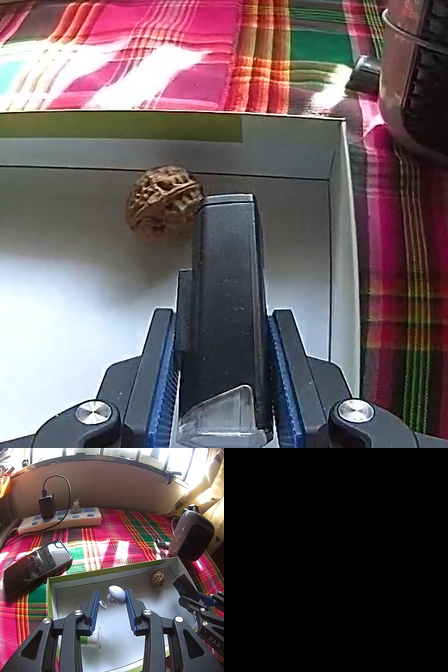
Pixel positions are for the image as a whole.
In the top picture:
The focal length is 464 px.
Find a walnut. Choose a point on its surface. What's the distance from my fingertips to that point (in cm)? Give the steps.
Where the fingertips would meet: pixel (221, 334), depth ≈ 12.9 cm
Walnut: pixel (165, 200), depth ≈ 15.7 cm
Forward = object depth − fingertip depth = 15.7 − 12.9 = 2.8 cm
Right of the fingertips ≈ -1.9 cm
Down from the fingertips ≈ -3.9 cm
Total distance = √(forward² + right² + down²) = √(2.8² + (-1.9)² + (-3.9)²) = 5.2 cm
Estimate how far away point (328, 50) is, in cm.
24.8
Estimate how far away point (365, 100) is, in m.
0.220
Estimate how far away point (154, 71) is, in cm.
24.2
